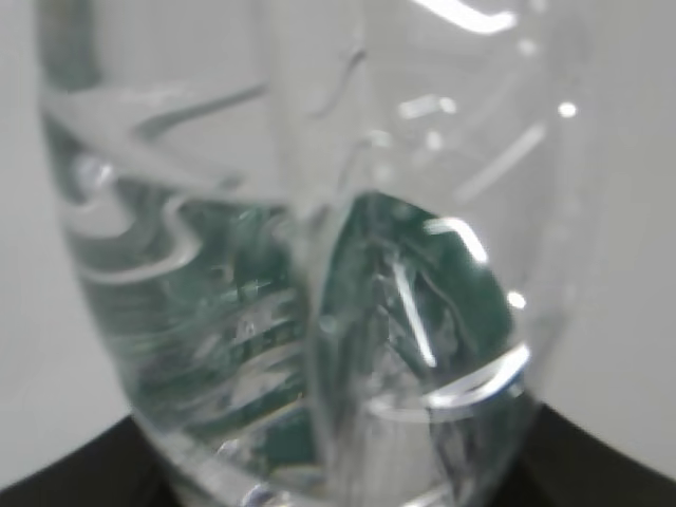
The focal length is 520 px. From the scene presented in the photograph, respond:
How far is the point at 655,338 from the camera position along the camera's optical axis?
289 millimetres

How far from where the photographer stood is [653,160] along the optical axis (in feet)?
0.967

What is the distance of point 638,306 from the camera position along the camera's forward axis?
0.293m

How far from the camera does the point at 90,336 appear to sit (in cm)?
36.9

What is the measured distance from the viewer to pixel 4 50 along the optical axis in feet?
0.999

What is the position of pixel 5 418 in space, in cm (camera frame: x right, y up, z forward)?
(-18.5, -10.2, 28.9)

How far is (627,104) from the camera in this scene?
306 millimetres

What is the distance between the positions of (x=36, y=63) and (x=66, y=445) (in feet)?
0.798

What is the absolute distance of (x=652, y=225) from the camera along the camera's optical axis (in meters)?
0.293

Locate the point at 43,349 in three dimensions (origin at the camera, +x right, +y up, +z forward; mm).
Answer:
(-184, -71, 324)

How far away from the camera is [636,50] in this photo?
307 mm

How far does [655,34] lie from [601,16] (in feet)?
0.125

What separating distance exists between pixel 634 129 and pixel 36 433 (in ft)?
1.295

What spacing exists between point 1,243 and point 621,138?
1.180 ft

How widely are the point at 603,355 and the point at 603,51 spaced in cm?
18.5

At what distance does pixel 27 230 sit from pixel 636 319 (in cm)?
35.9

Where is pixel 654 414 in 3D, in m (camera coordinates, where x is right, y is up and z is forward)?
(0.172, -0.099, 0.287)

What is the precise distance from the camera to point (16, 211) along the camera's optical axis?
1.008ft
